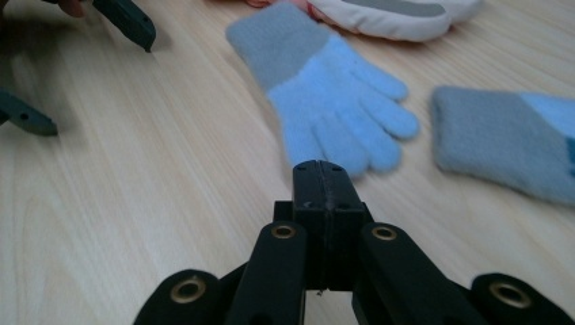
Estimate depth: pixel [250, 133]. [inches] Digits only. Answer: 6.5
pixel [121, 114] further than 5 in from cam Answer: yep
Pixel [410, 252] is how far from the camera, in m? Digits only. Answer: 0.063
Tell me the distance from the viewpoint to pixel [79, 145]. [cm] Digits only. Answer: 16.4
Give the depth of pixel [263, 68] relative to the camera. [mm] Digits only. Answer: 179
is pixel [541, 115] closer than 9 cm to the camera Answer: nope
